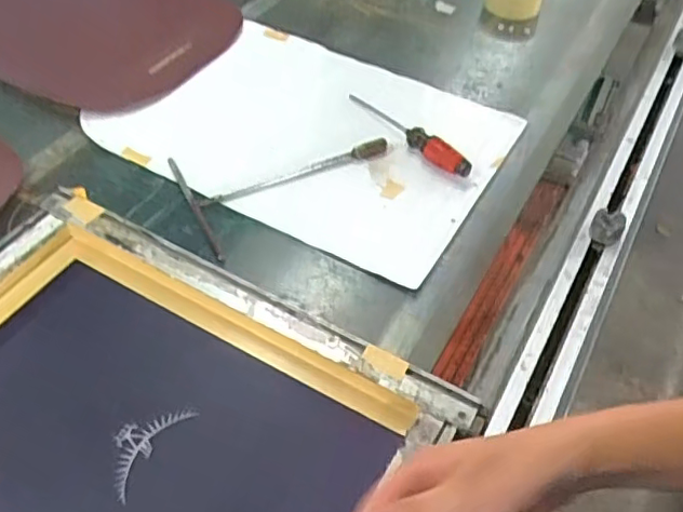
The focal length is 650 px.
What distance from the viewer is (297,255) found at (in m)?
0.782

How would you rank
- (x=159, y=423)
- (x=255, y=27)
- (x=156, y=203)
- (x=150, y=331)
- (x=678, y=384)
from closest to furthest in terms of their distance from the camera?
(x=159, y=423), (x=150, y=331), (x=156, y=203), (x=255, y=27), (x=678, y=384)

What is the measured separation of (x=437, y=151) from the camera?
0.877m

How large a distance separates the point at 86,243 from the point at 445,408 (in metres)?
0.446

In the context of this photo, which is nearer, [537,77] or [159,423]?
[159,423]

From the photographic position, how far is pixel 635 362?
1.613 m

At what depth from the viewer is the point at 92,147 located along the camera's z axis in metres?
0.868

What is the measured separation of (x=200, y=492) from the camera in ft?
2.100

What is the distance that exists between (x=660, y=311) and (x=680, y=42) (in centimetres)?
83.3

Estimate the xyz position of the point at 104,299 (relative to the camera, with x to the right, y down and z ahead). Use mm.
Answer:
(-264, 49, 718)

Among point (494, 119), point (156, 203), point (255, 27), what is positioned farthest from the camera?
point (255, 27)

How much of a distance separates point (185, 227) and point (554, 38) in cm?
73.5

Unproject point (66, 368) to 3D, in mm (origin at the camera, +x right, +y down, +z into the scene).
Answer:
(-286, 117, 669)

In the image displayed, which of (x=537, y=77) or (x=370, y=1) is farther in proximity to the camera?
(x=370, y=1)

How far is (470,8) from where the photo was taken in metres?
1.124

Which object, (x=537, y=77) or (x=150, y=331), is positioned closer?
(x=150, y=331)

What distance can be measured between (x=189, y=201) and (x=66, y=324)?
212 mm

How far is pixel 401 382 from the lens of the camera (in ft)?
2.109

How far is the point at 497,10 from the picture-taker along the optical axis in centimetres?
112.4

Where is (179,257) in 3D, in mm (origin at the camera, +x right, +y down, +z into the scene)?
(-182, 2, 725)

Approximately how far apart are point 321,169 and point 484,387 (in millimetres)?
360

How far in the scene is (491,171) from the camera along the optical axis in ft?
2.898

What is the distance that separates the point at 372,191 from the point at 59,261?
1.279 ft
